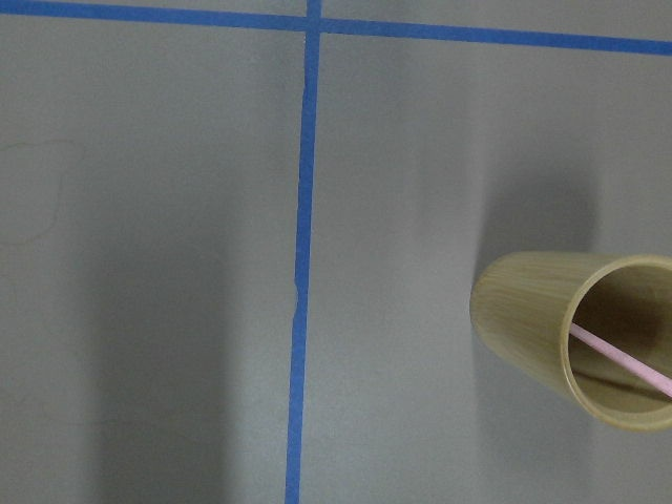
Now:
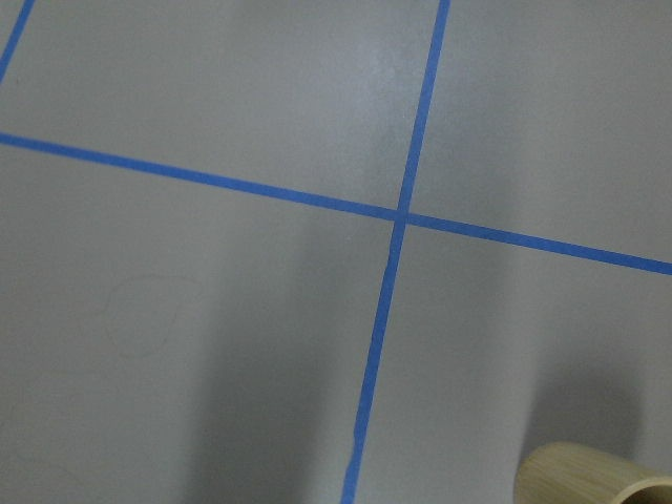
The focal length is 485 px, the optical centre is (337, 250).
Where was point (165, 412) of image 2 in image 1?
[77, 297]
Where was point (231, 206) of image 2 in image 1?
[98, 40]
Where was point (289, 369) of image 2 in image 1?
[210, 226]
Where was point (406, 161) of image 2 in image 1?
out of view
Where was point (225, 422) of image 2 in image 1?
[149, 296]
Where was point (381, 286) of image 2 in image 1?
[301, 113]
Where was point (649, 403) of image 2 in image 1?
[605, 198]
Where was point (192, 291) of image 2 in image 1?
[75, 154]
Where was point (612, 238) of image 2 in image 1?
[560, 18]
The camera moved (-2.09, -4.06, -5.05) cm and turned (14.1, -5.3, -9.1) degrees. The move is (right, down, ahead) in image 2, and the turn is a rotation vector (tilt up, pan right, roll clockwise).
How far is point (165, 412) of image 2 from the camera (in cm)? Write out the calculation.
In image 1: (77, 297)
Lens distortion: small
With the camera's turn undone = (77, 297) rotated by (-14.1, 5.3, 9.1) degrees = (109, 378)
Shift in x = 109 − 165 = -56 px
Pixels from centre = 109 − 337 = -228 px
Depth = (focal length × move right − pixels from centre × move ahead) / shift = (485 × (-2.09) − (-228) × (-5.05)) / (-56) = (-1013.65 − 1151.4) / (-56) = -2165.05 / (-56) = 38.7 cm
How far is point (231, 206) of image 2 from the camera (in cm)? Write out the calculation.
In image 1: (98, 40)
Lens distortion: small
With the camera's turn undone = (98, 40) rotated by (-14.1, 5.3, 9.1) degrees = (190, 148)
Shift in y = 148 − 206 = -58 px
Pixels from centre = 148 − 250 = -102 px
Depth = (focal length × move down − pixels from centre × move ahead) / shift = (485 × (-4.06) − (-102) × (-5.05)) / (-58) = (-1969.1 − 515.1) / (-58) = -2484.2 / (-58) = 42.8 cm
